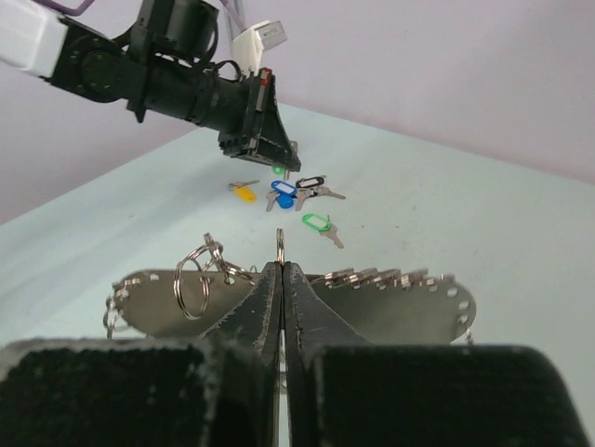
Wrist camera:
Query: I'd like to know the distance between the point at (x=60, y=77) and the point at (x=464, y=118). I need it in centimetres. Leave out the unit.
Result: 59.3
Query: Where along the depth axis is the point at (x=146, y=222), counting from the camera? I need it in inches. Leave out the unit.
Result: 24.3
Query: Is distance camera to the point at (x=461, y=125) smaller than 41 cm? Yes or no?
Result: No
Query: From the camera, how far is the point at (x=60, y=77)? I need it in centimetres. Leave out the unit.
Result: 33.8
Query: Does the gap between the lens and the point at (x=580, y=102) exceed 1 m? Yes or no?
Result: No
